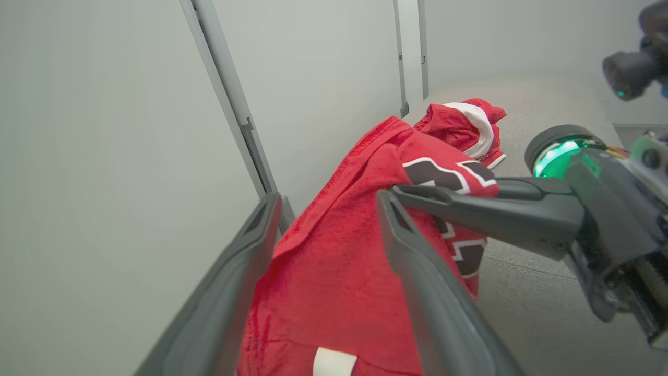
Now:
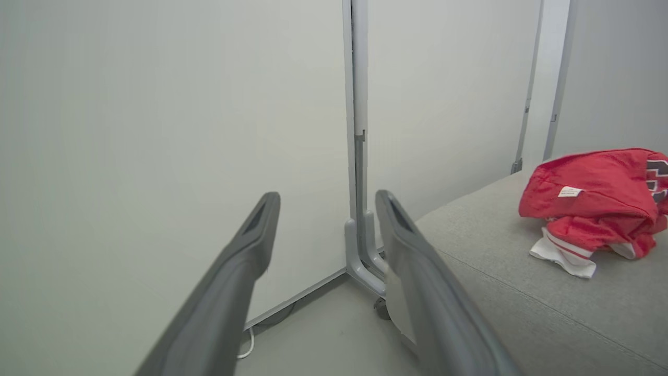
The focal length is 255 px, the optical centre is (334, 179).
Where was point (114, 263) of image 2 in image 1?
out of view
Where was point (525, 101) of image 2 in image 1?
[398, 49]
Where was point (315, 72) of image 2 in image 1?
[165, 68]
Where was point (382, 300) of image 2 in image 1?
hidden
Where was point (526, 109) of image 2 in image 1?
[399, 57]
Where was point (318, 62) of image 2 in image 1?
[163, 56]
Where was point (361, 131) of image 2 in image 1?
[245, 120]
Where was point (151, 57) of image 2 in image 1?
out of view
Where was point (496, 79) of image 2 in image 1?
[366, 33]
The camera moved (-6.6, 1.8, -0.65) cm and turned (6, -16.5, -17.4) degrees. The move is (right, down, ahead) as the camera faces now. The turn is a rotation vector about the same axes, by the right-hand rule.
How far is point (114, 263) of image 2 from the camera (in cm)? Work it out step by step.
In image 1: out of view, so can't triangulate
Depth ≈ 43.9 cm
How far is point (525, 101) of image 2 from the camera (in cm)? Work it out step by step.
In image 1: (398, 49)
Lens distortion: small
Corrected for the turn = (398, 49) rotated by (-6, 16.5, 17.4) degrees = (516, 104)
Shift in x = 516 - 525 = -9 px, too small to triangulate
Depth ≈ 131.4 cm
